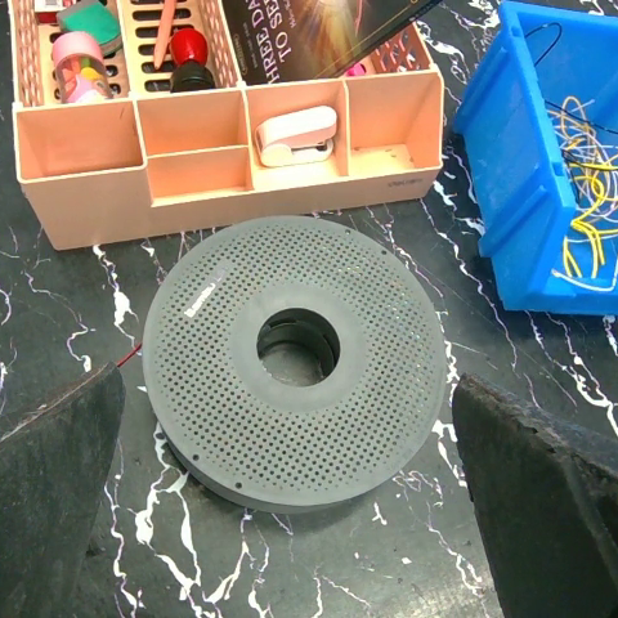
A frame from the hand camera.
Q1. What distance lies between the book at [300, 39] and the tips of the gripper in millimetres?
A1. The book at [300, 39] is 380 mm away.

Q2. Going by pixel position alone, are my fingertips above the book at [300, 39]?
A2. No.

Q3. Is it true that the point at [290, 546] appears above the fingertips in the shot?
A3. No.

